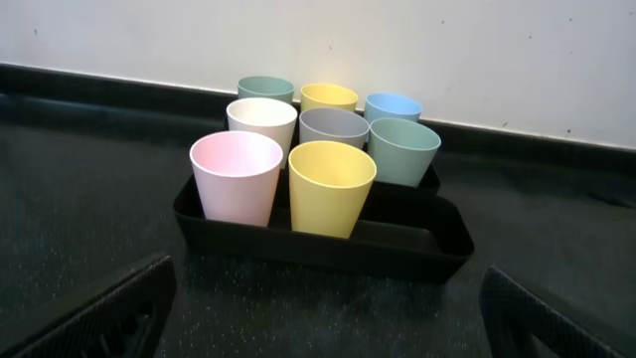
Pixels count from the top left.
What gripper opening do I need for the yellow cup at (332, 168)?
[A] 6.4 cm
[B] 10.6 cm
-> [A]
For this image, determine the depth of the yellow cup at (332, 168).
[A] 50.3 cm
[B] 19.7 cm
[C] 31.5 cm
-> [C]
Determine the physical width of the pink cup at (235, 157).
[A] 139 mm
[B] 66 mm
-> [B]
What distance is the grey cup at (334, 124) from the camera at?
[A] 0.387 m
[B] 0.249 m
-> [A]
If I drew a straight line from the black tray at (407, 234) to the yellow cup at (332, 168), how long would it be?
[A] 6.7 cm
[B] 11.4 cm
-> [B]
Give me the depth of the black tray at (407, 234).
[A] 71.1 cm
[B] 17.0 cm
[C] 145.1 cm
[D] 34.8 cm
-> [D]
